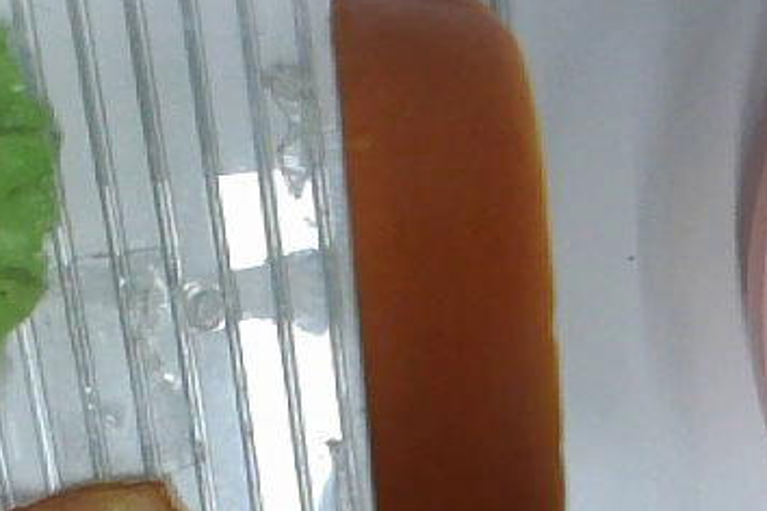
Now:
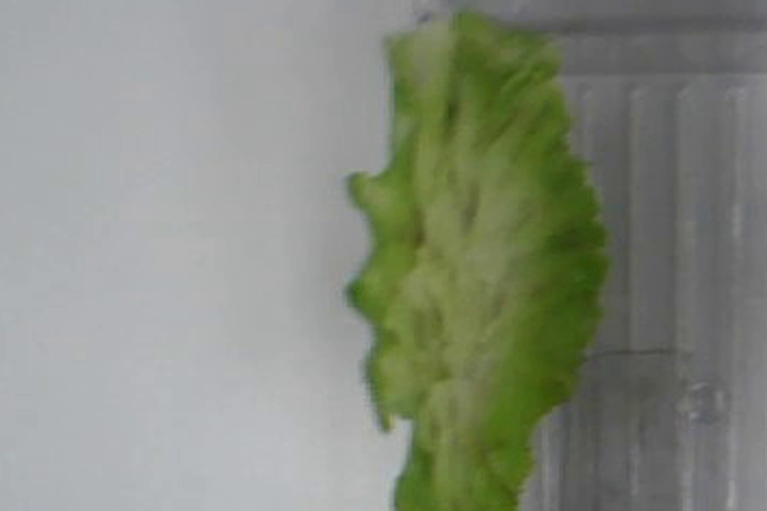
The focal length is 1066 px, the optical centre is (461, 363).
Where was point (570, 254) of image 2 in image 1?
[1, 139]
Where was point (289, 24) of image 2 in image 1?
out of view
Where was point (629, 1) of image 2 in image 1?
out of view
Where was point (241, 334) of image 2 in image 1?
out of view
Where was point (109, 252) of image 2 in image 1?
out of view
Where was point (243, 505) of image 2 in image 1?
out of view
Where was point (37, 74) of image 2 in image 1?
out of view
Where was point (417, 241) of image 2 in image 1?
out of view
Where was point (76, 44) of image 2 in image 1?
out of view
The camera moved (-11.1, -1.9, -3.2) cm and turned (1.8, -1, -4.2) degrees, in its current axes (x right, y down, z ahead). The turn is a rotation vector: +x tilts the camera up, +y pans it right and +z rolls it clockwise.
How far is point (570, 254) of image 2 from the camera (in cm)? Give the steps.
In image 1: (1, 139)
Lens distortion: small
Corrected for the turn = (1, 139) rotated by (-1.8, 1, 4.2) degrees = (42, 143)
Parallax in x = 42 − 570 = -528 px
Pixels from centre = 42 − 461 = -419 px
Depth = (focal length × move right − pixels from centre × move ahead) / parallax = (1066 × (-11.1) − (-419) × (-3.2)) / (-528) = (-11832.6 − 1340.8) / (-528) = -13173.4 / (-528) = 24.9 cm
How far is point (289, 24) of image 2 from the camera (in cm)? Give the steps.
In image 1: out of view, so can't triangulate
Depth by eye ≈ 24.7 cm
